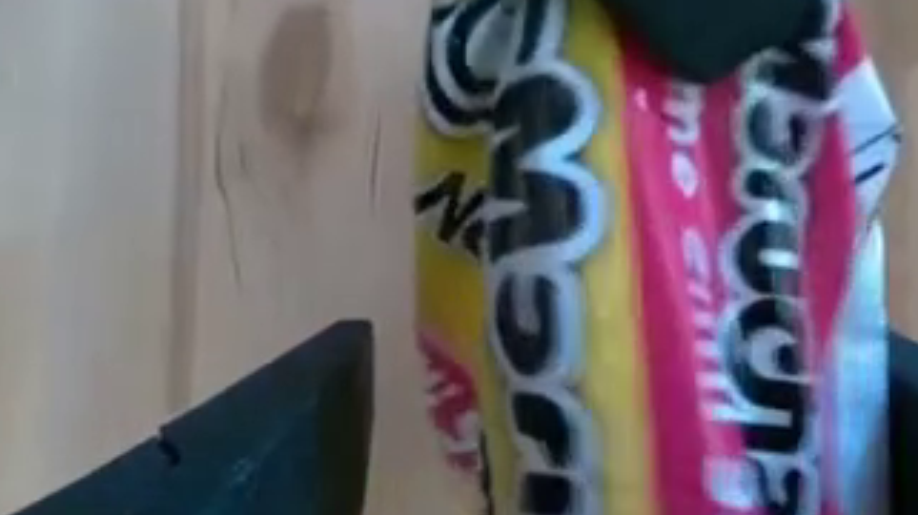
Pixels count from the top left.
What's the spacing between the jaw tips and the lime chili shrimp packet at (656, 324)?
3.9 cm
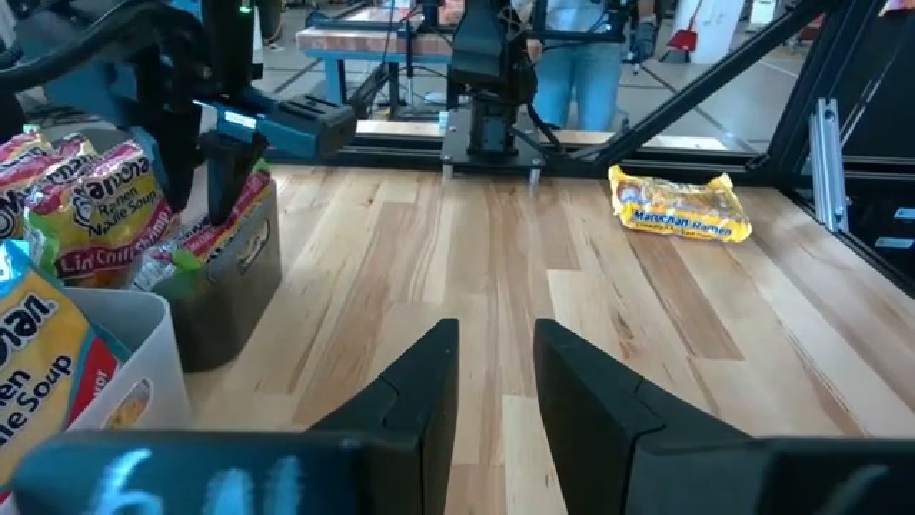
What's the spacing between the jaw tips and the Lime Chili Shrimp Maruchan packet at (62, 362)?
21.3 cm
